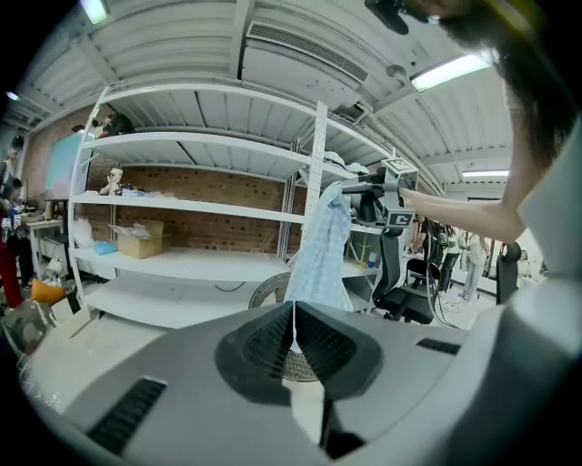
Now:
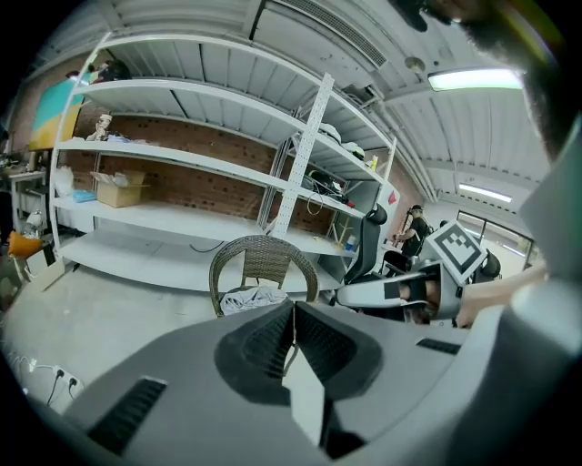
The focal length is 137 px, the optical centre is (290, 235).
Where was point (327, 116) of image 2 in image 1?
[327, 142]
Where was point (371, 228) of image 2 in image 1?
[389, 242]
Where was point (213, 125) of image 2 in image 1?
[221, 168]
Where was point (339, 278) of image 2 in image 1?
[367, 297]
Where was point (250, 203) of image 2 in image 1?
[268, 237]
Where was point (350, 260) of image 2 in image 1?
[374, 277]
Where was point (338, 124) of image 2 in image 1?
[338, 147]
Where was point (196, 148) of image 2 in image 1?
[209, 193]
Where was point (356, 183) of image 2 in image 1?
hidden
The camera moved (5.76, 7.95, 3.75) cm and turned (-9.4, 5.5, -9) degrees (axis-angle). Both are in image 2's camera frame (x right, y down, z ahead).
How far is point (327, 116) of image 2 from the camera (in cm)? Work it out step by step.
In image 1: (327, 142)
Lens distortion: too large to triangulate
Depth ≈ 108.2 cm
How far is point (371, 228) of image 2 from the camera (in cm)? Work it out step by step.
In image 1: (389, 242)
Lens distortion: too large to triangulate
Depth ≈ 119.7 cm
